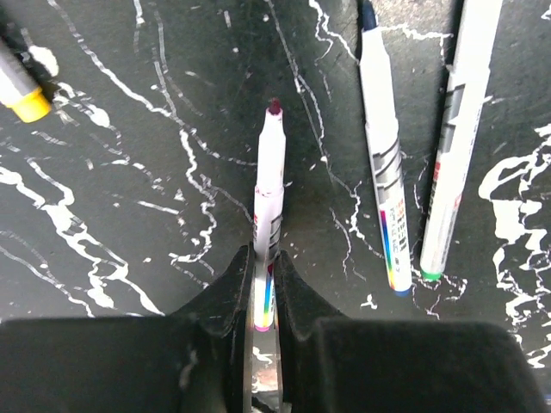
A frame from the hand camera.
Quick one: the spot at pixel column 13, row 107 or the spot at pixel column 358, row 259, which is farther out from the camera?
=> the spot at pixel column 358, row 259
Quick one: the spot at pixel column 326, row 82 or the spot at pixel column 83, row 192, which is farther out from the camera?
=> the spot at pixel column 83, row 192
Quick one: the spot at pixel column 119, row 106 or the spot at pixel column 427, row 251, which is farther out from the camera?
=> the spot at pixel column 427, row 251
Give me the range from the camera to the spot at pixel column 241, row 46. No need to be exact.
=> 10 cm
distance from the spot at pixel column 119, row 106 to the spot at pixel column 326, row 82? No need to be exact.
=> 7 cm
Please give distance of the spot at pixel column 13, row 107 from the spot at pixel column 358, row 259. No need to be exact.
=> 15 cm
